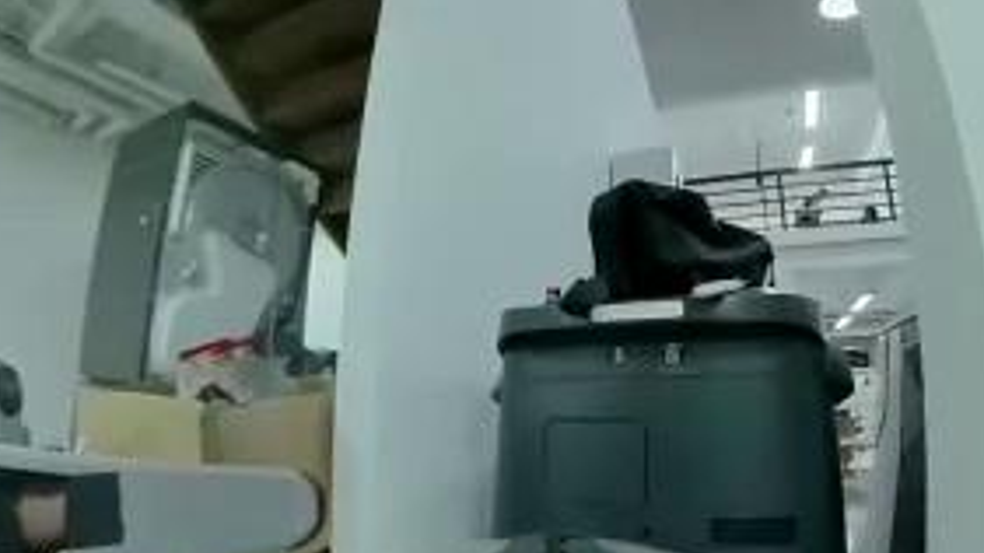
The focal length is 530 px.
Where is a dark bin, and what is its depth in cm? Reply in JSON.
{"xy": [670, 397], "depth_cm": 71.7}
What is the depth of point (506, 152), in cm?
129.1
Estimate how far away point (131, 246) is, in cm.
129.1
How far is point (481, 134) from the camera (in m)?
1.180
